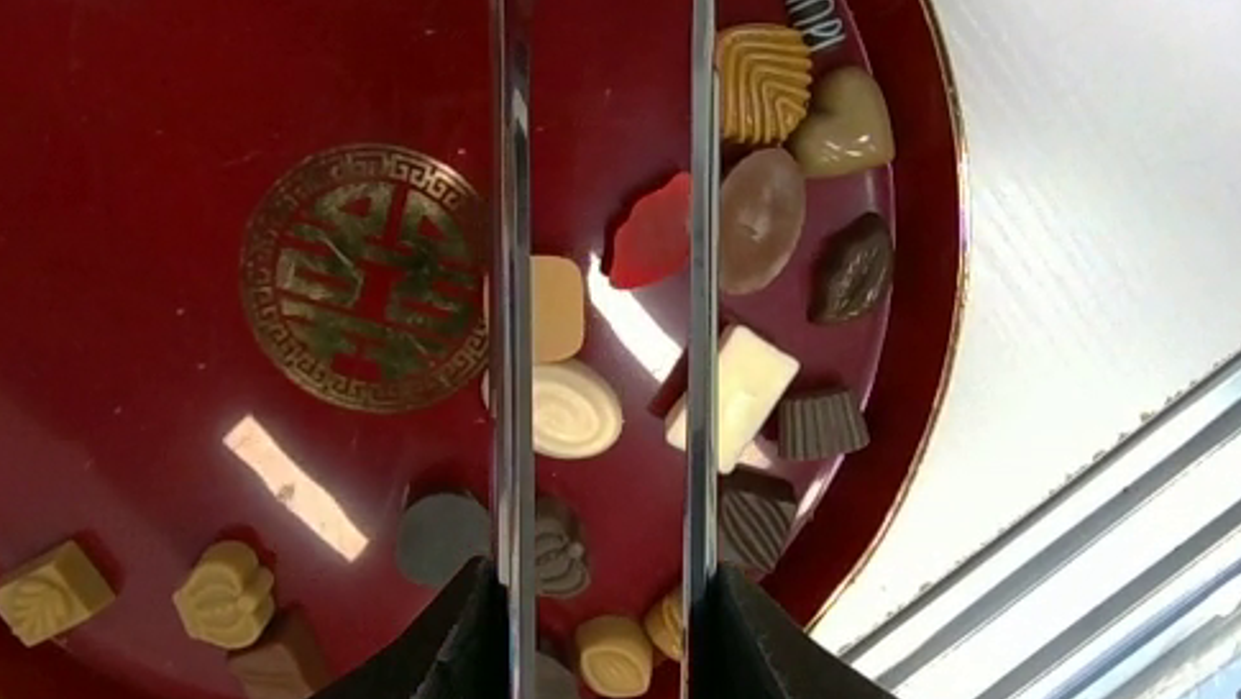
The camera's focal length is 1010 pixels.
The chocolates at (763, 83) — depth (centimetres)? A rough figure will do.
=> 24 cm, roughly.
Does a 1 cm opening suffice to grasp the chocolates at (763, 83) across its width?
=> Nope
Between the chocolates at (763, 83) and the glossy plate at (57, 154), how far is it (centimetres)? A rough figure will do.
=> Looks like 17 cm.
